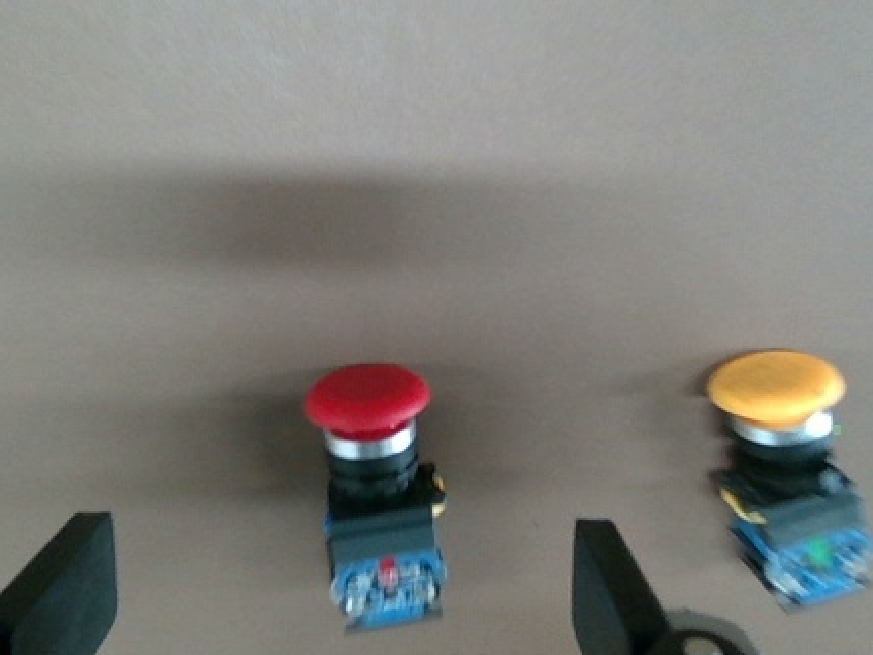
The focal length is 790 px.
Query: Could you estimate how far the button located at (374,484) is from the fingertips of the gripper?
1. 7.6 cm 2. 11.9 cm 3. 4.8 cm 4. 18.8 cm
Result: 1
Query: How far left or right should I steer the arm to line up with the orange cap located at (777,385)?
1. right 13.2 cm 2. left 13.2 cm
Result: 1
Query: Would a 10 cm advance of the TCP along its approach vector fall short of the orange cap located at (777,385)?
1. No 2. Yes
Result: 1
